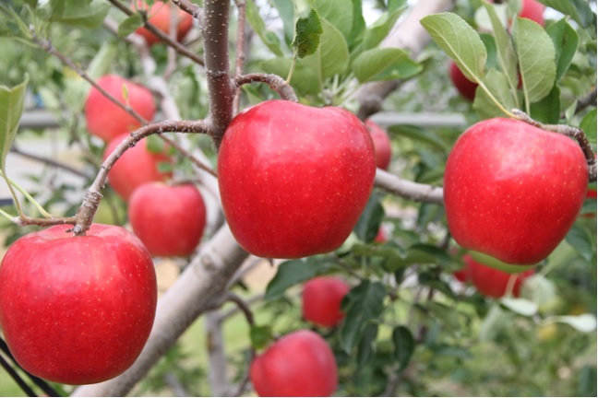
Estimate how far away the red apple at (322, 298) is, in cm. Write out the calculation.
Edges: (327, 276), (327, 327)
Real size ≈ 4.9 cm
Size in pixels = 327 - 276 = 51 px
Focal length ≈ 1450 px
Distance from the camera = focal length × real size / size in pixels = 1450 × 4.9 / 51 = 139.3 cm
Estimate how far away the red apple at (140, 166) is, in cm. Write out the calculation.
Edges: (110, 185), (165, 154)
Real size ≈ 5.5 cm
Size in pixels = √((165 - 110)² + (185 - 154)²) = 63 px
Distance from the camera = focal length × real size / size in pixels = 1450 × 5.5 / 63 = 126.6 cm
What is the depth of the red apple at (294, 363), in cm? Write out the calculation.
Edges: (251, 364), (336, 364)
Real size ≈ 6.3 cm
Size in pixels = 336 - 251 = 85 px
Distance from the camera = focal length × real size / size in pixels = 1450 × 6.3 / 85 = 107.5 cm
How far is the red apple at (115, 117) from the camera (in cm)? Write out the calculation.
Edges: (84, 107), (155, 107)
Real size ≈ 6.4 cm
Size in pixels = 155 - 84 = 71 px
Distance from the camera = focal length × real size / size in pixels = 1450 × 6.4 / 71 = 130.7 cm
